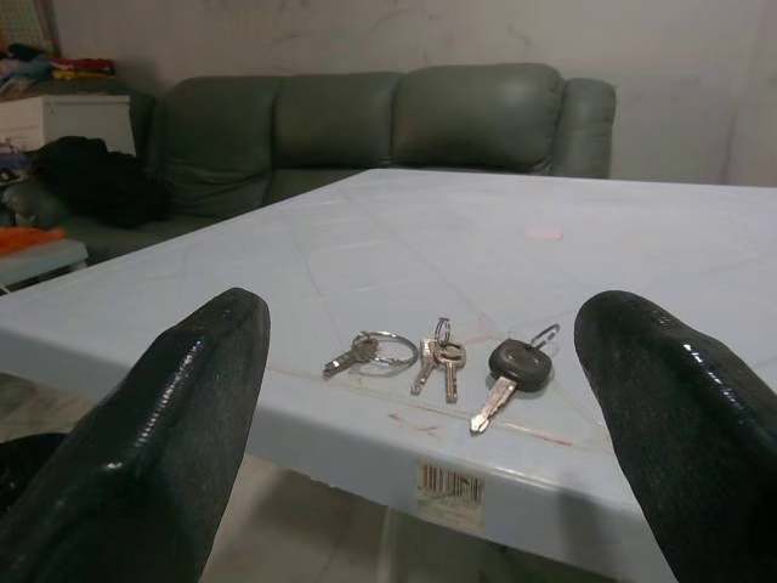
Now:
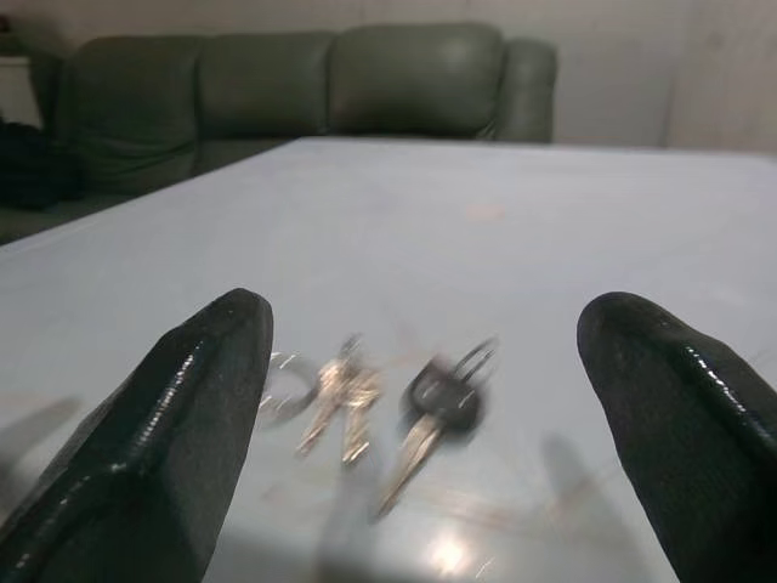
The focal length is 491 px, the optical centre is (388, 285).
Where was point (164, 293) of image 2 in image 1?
[284, 285]
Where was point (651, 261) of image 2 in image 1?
[699, 276]
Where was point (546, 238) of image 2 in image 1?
[603, 255]
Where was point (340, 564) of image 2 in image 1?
[451, 458]
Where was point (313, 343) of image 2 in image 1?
[411, 323]
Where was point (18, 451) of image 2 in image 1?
hidden
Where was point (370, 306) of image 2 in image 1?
[453, 300]
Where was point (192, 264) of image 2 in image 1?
[301, 265]
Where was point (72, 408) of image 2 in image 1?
hidden
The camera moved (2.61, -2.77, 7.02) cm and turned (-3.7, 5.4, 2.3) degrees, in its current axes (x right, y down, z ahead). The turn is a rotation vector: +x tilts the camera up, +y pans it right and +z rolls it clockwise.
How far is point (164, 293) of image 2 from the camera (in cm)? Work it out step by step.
Match in image 1: (284, 285)
Lens distortion: small
Without the rotation = (284, 285) rotated by (3.7, -5.4, -2.3) degrees = (234, 258)
Disparity in x = 234 − 164 = 70 px
Pixels from centre = 234 − 388 = -154 px
Depth = (focal length × move right − pixels from centre × move ahead) / disparity = (491 × 2.61 − (-154) × 7.02) / 70 = (1281.51 − (-1081.08)) / 70 = 2362.59 / 70 = 33.8 cm
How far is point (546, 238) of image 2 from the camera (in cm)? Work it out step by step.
Match in image 1: (603, 255)
Lens distortion: small
Without the rotation = (603, 255) rotated by (3.7, -5.4, -2.3) degrees = (549, 217)
Disparity in y = 217 − 238 = -21 px
Pixels from centre = 217 − 285 = -68 px
Depth = (focal length × move down − pixels from centre × move ahead) / disparity = (491 × (-2.77) − (-68) × 7.02) / (-21) = (-1360.07 − (-477.36)) / (-21) = -882.71 / (-21) = 42.0 cm
